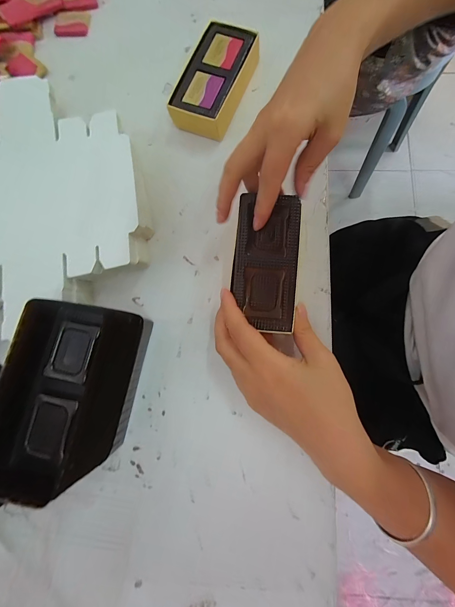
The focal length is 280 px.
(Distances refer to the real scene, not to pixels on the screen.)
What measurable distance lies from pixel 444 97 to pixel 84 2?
1.293m

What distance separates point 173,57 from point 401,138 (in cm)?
102.9

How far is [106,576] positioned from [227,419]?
0.479ft

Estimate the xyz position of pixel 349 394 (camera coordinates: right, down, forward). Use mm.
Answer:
(90, 63, 198)

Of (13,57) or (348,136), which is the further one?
(348,136)

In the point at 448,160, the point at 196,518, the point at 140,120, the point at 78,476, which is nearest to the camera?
the point at 78,476

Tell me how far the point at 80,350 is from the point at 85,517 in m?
0.148

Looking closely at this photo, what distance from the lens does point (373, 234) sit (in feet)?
1.419

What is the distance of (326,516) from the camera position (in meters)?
0.233

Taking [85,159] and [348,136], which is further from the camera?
[348,136]

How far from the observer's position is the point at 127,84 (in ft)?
1.020

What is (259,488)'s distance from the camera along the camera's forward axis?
24.6 centimetres

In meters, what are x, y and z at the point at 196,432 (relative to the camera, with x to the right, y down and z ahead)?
(-0.023, 0.108, 0.259)

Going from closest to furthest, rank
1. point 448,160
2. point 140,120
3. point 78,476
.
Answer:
point 78,476 < point 140,120 < point 448,160

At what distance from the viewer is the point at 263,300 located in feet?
0.751

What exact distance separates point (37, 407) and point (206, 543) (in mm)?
170

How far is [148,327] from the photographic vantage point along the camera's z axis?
0.887 feet

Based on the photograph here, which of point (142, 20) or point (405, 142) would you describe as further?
point (405, 142)

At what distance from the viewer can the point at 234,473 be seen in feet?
0.824

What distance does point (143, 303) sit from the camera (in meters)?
0.278

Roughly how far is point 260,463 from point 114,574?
0.456 ft

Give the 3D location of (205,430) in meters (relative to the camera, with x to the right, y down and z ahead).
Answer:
(-0.015, 0.106, 0.257)

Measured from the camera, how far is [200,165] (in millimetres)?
285
